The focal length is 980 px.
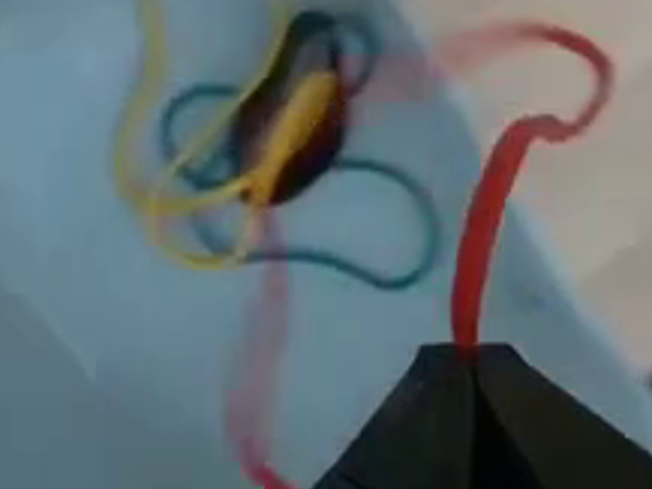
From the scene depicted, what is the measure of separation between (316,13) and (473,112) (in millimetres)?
54

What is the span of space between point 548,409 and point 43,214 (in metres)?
0.214

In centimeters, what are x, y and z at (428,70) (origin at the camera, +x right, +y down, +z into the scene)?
(2.9, -4.9, 27.4)

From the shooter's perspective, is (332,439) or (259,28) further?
(332,439)

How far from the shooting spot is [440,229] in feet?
0.956

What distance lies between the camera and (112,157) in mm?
272

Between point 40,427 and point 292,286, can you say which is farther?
point 292,286

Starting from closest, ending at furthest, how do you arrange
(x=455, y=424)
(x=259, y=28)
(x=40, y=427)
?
(x=455, y=424) → (x=40, y=427) → (x=259, y=28)

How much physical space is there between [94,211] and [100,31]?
50mm

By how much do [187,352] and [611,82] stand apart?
0.150m

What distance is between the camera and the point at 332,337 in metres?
0.298

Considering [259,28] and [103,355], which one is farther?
[103,355]

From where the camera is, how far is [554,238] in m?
0.300

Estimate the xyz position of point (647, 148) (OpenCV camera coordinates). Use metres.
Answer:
(0.098, -0.029, 0.295)

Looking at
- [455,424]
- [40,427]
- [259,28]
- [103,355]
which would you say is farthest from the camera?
[103,355]

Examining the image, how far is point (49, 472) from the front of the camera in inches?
9.30

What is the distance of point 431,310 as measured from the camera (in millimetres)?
299

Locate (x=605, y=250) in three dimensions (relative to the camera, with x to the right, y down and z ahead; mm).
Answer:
(88, 2, 304)

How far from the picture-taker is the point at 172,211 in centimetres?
27.9

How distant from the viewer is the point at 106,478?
10.32 inches

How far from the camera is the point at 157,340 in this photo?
29.0cm

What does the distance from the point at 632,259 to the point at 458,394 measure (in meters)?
0.232

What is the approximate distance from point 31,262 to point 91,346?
0.031 meters
